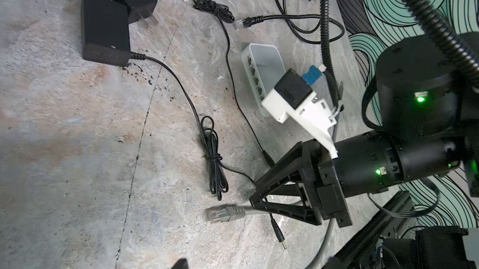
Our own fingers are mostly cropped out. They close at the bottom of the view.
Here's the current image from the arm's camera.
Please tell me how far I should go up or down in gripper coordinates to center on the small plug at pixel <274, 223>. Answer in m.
It's 0.133 m down.
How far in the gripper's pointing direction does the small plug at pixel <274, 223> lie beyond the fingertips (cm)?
15.0 cm or so.
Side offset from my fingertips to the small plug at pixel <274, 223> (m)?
Close to 0.024 m to the right.
